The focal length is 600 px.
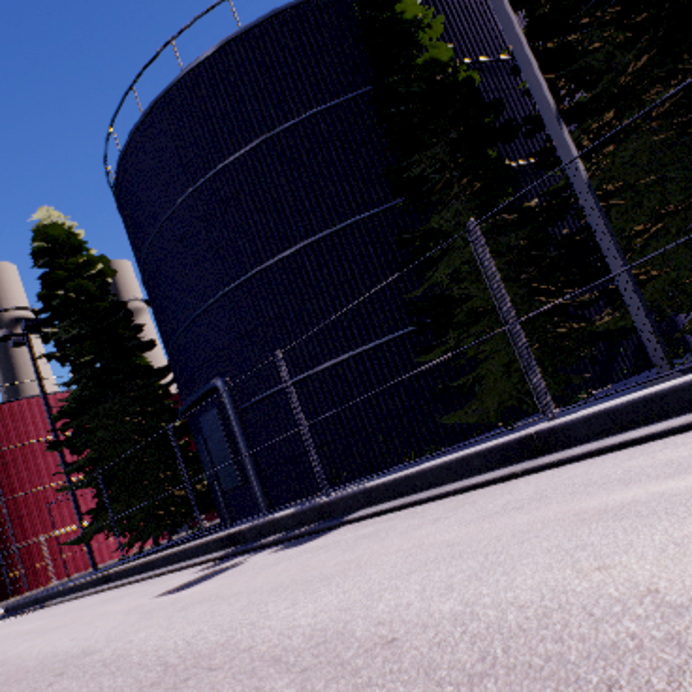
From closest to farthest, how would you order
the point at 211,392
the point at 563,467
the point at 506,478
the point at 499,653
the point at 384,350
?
the point at 499,653 → the point at 563,467 → the point at 506,478 → the point at 384,350 → the point at 211,392

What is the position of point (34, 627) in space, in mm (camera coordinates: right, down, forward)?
(-4356, 3958, 8575)

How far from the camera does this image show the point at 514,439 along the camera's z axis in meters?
4.95

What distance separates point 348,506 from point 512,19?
23.4 feet

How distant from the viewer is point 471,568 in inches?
91.7

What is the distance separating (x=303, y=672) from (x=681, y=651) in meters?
1.17

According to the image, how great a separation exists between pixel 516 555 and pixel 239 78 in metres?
16.6

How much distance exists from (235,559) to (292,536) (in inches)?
33.7

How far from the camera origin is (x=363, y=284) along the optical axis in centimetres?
1493

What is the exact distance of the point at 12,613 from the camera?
611 inches

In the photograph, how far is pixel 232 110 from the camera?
16542 mm

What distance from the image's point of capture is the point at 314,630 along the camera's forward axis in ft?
7.58

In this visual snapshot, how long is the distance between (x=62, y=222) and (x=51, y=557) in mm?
23876

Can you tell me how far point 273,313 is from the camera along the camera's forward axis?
52.0 ft

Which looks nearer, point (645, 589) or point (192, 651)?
point (645, 589)

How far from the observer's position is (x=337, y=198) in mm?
15335

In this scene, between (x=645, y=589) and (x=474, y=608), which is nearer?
(x=645, y=589)

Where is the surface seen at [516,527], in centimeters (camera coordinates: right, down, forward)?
(81, 86, 278)

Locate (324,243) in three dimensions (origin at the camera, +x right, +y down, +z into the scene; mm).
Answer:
(-513, -2585, 15342)

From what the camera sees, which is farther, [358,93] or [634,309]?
[358,93]

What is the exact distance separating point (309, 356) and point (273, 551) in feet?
30.8

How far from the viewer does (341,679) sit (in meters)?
1.66

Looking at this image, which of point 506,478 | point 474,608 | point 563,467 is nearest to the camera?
point 474,608
